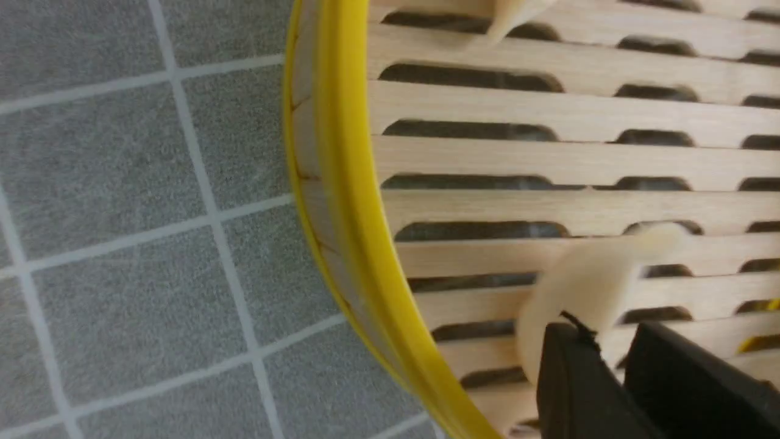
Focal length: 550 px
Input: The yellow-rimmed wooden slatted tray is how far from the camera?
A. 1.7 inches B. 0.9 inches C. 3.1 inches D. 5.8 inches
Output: D. 5.8 inches
